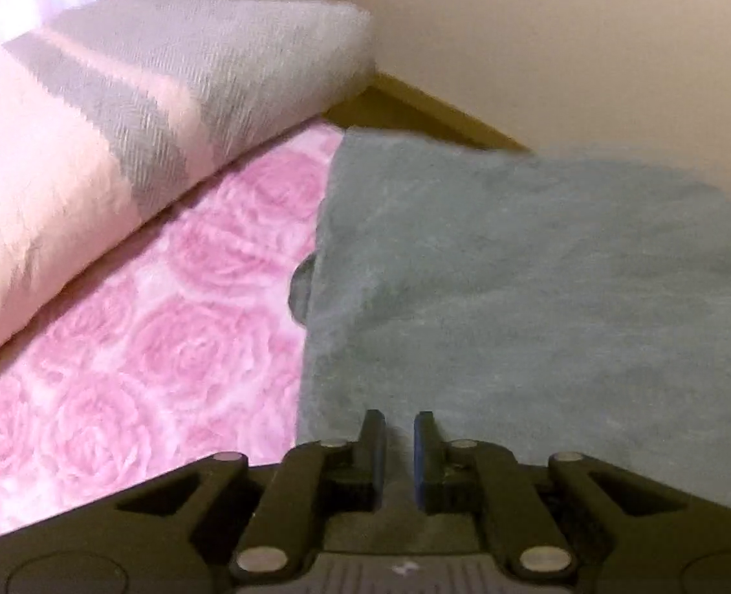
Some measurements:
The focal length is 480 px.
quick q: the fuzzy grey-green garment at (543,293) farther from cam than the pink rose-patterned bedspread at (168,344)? no
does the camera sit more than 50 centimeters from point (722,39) yes
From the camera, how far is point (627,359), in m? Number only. 0.193
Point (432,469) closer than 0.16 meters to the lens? yes
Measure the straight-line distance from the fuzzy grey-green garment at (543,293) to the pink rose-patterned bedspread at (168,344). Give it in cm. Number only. 32.8
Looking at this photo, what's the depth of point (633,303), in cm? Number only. 21.2
